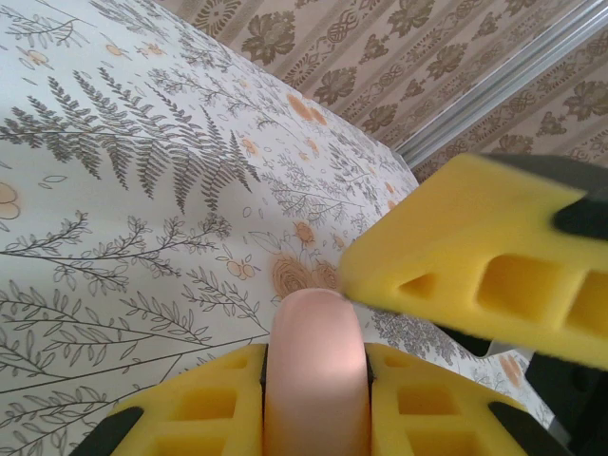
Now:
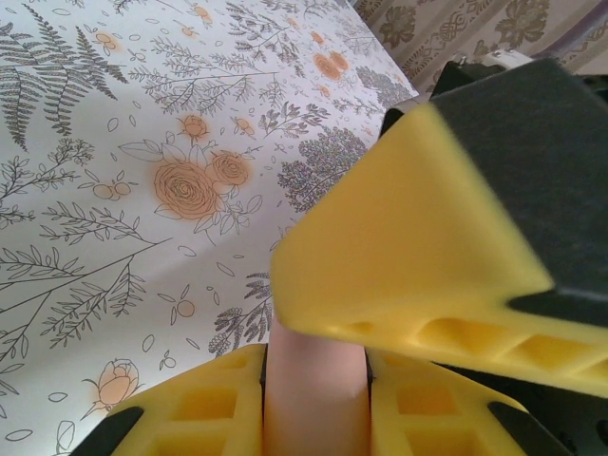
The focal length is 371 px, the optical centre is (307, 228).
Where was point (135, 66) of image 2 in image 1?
[266, 170]
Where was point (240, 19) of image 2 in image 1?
[337, 158]
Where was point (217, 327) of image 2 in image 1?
hidden
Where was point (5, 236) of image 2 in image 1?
[156, 285]
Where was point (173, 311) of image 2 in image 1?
hidden
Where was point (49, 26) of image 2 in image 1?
[214, 124]
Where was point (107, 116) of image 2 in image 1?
[244, 204]
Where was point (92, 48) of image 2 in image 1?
[239, 149]
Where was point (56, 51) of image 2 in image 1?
[215, 143]
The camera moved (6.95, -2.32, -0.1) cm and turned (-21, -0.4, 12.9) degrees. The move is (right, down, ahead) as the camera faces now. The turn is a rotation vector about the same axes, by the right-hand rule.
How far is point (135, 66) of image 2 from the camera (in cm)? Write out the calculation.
Same point in image 1: (266, 170)
Lens distortion: small
Without the rotation = (266, 170) rotated by (21, 0.4, -12.9) degrees = (233, 29)
Shift in x = 233 - 135 = 98 px
Pixels from centre = 233 - 307 = -74 px
Depth = (focal length * move right - pixels from centre * move ahead) / shift = (371 * 6.95 - (-74) * (-0.1)) / 98 = (2578.45 - 7.4) / 98 = 2571.05 / 98 = 26.2 cm
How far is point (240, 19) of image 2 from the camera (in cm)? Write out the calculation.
Same point in image 1: (337, 158)
Lens distortion: small
Without the rotation = (337, 158) rotated by (21, 0.4, -12.9) degrees = (309, -6)
Shift in x = 309 - 240 = 69 px
Pixels from centre = 309 - 307 = 2 px
Depth = (focal length * move right - pixels from centre * move ahead) / shift = (371 * 6.95 - 2 * (-0.1)) / 69 = (2578.45 - (-0.2)) / 69 = 2578.65 / 69 = 37.4 cm
